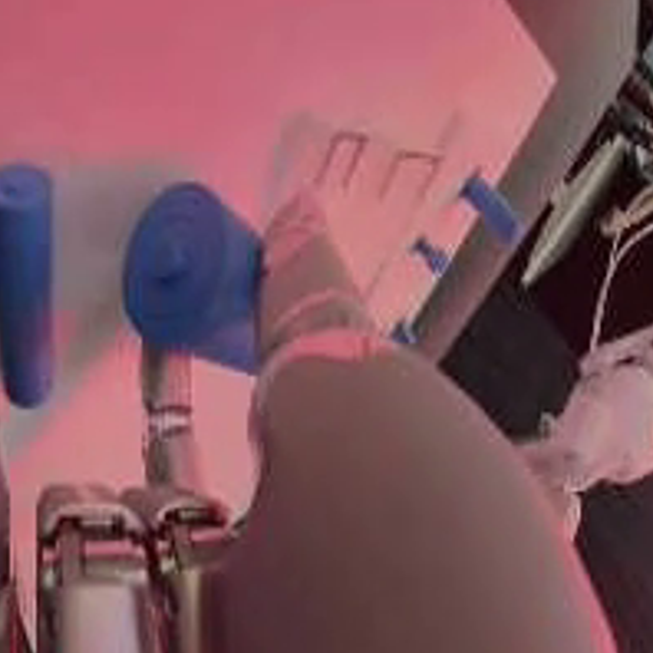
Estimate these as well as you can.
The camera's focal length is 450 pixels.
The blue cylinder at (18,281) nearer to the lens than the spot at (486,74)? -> yes
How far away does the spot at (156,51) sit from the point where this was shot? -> 9.1 cm
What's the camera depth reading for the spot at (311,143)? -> 14.4 cm
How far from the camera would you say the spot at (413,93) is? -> 18.3 cm
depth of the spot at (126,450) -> 17.2 cm
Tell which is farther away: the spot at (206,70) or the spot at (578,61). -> the spot at (578,61)
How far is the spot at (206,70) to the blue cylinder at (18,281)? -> 6.2 cm
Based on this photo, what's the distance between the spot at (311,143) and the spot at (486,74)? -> 13.4 cm
